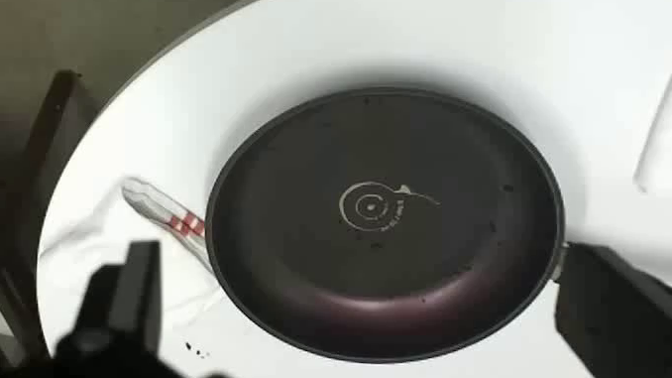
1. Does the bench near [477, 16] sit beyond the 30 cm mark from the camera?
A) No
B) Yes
B)
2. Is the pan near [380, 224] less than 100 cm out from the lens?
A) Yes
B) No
A)
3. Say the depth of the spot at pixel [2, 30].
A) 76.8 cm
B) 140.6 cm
B)
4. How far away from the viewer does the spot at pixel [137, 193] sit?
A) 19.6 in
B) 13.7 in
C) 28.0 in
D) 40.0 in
C)
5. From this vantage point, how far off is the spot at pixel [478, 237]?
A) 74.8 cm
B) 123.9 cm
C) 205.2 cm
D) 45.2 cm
A)
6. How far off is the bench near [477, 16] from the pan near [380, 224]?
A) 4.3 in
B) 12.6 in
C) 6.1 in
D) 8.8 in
D)
